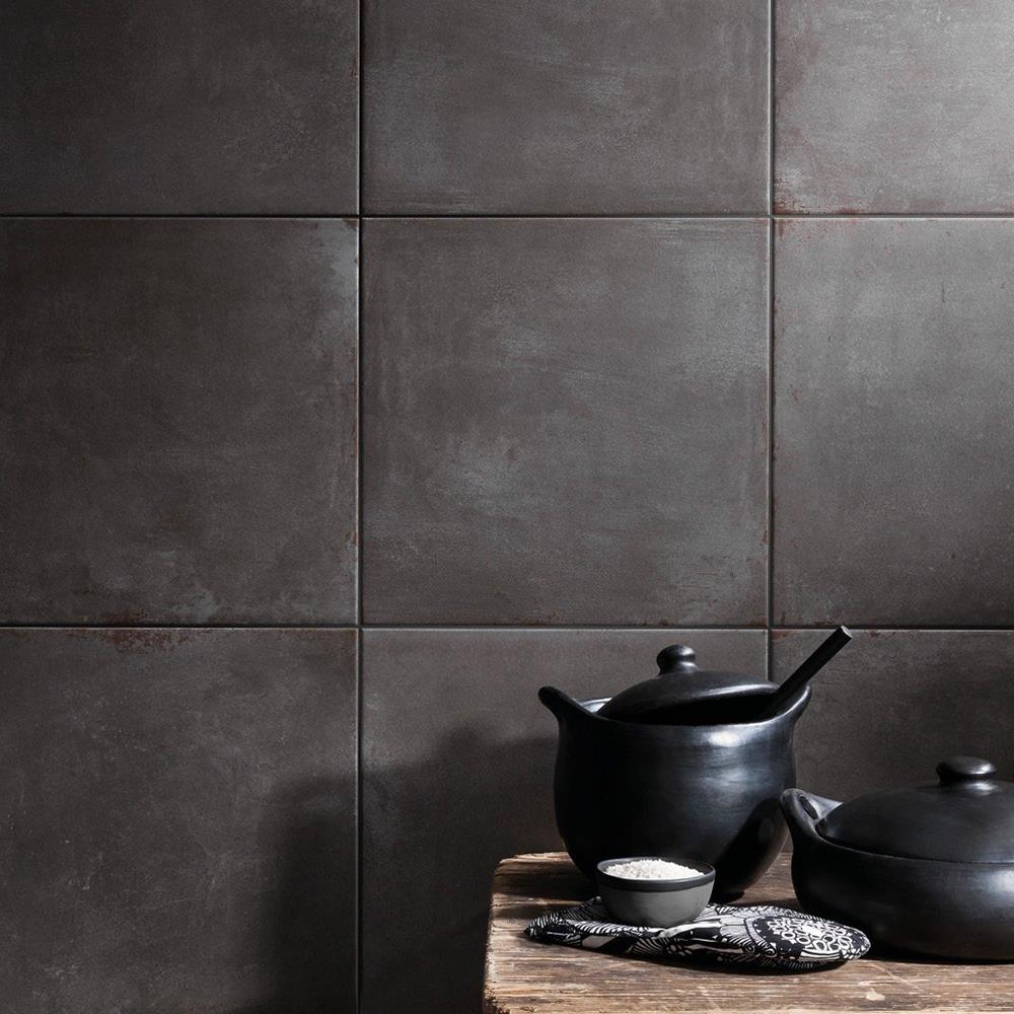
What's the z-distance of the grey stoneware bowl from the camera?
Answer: It's about 156cm away.
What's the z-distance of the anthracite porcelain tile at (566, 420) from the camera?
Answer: It's about 198cm away.
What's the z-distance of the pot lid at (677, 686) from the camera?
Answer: It's about 172cm away.
